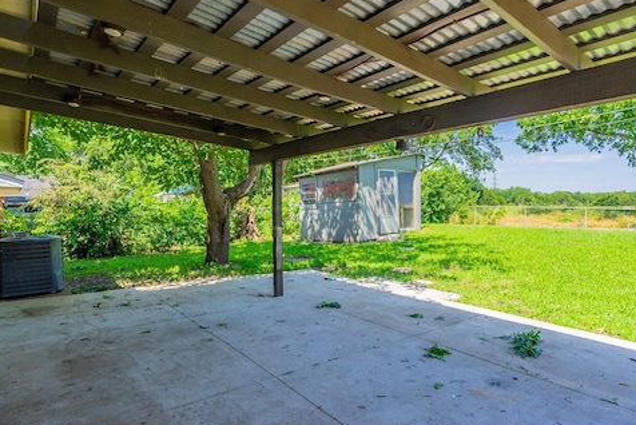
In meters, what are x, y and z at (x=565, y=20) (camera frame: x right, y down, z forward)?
(1.50, -1.16, 2.25)

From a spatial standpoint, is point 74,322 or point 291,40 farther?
point 74,322

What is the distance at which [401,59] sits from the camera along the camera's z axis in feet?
8.89

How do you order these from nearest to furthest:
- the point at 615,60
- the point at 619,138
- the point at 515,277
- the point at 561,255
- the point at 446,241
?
the point at 615,60, the point at 515,277, the point at 561,255, the point at 446,241, the point at 619,138

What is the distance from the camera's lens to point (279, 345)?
395cm

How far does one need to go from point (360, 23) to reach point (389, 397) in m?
2.53

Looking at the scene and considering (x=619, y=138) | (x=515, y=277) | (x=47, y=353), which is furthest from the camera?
(x=619, y=138)

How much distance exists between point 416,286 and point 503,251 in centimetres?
459

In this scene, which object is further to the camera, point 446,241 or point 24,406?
point 446,241

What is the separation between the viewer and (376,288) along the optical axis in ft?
21.6

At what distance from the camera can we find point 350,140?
466 centimetres

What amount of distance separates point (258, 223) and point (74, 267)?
7.55 metres

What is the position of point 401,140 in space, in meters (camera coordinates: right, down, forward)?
(0.94, -0.79, 4.29)

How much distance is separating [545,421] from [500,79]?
8.61ft

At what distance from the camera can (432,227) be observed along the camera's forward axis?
1801 cm

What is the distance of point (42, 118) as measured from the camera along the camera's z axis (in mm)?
7799

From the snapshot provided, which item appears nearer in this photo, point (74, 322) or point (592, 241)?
point (74, 322)

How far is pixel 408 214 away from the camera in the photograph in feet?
54.5

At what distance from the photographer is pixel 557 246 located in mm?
10152

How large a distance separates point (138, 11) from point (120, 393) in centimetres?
261

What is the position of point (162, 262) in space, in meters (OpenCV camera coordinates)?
(-3.75, 1.23, 10.19)

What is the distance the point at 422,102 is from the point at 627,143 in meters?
22.2

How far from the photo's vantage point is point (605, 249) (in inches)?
363
